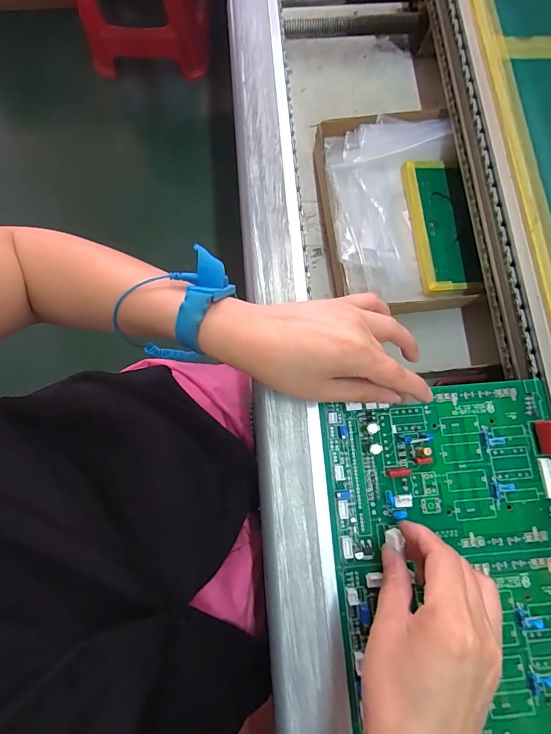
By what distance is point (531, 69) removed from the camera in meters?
0.347

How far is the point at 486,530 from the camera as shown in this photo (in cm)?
30.3

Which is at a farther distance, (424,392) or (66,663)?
(424,392)

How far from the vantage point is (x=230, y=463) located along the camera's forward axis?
0.410m

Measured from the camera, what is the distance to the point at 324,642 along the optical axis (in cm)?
27.9

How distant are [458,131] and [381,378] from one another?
0.297 metres

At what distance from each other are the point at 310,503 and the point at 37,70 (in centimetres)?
176.4

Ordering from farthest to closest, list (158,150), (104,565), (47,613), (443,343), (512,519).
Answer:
(158,150) → (443,343) → (512,519) → (104,565) → (47,613)

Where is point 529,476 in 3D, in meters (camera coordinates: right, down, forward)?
(0.189, 0.080, 0.309)

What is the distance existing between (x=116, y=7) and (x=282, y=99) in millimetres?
1316

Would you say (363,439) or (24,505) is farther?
(363,439)

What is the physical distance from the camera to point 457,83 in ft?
1.214

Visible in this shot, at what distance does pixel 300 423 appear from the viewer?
30.0 centimetres

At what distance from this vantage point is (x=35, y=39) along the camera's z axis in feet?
4.163

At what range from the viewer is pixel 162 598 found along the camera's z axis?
301 millimetres

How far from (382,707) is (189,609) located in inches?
6.69

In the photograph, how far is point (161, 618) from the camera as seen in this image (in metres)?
0.295

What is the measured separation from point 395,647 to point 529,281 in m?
0.281

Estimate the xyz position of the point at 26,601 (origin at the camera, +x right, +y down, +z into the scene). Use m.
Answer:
(-0.127, 0.119, 0.212)

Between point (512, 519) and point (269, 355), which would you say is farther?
point (512, 519)

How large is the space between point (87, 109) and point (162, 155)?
0.988 ft

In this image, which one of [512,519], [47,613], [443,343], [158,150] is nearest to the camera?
[47,613]

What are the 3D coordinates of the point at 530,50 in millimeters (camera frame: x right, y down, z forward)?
(231, -288, 349)
